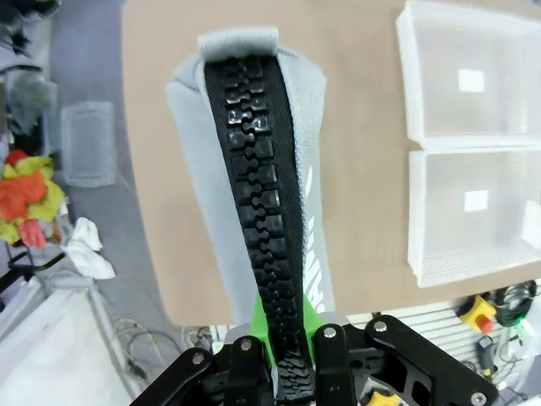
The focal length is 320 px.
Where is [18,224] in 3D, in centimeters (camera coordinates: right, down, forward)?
(-119.2, 9.1, 117.9)

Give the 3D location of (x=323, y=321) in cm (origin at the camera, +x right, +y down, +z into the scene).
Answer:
(2.1, 4.6, 11.9)

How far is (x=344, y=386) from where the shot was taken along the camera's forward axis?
79 millimetres

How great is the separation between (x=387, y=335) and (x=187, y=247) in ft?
1.432

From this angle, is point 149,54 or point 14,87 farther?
point 14,87

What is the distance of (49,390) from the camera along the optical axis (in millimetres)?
1000

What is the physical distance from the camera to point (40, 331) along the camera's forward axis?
110.7 cm

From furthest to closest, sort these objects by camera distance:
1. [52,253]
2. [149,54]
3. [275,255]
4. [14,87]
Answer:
1. [52,253]
2. [14,87]
3. [149,54]
4. [275,255]

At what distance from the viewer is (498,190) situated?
51.2cm

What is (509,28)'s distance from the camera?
0.404 meters

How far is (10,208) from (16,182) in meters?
0.125

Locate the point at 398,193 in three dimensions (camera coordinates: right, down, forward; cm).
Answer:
(21.7, -1.7, 51.0)

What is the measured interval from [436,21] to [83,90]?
1.368 metres

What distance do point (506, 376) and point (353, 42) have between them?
99.6 cm

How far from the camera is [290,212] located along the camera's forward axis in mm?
104

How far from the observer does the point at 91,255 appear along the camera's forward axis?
55.36 inches

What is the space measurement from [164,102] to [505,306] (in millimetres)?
910

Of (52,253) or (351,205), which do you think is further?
(52,253)

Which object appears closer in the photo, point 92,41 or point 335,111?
point 335,111

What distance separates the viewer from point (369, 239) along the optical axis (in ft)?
1.728

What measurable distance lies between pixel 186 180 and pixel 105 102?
40.71 inches

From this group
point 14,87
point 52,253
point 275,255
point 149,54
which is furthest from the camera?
point 52,253

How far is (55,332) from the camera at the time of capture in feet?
3.778
